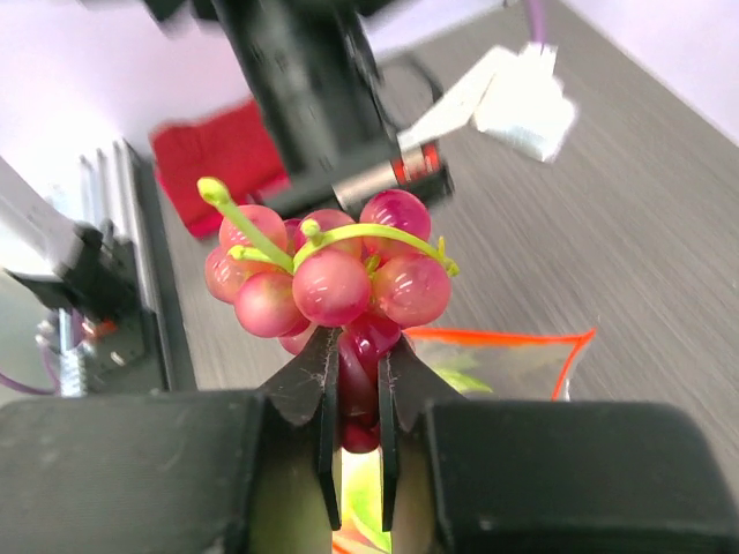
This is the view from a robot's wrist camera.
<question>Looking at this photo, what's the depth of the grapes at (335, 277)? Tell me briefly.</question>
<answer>Relative to the camera, the grapes at (335, 277) sits at a depth of 10.9 centimetres.</answer>
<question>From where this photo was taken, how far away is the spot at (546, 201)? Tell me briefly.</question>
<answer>Looking through the camera, the spot at (546, 201) is about 54.8 centimetres away.</answer>
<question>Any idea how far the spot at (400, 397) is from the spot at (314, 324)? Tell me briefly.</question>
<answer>The spot at (400, 397) and the spot at (314, 324) are 5.0 centimetres apart.</answer>
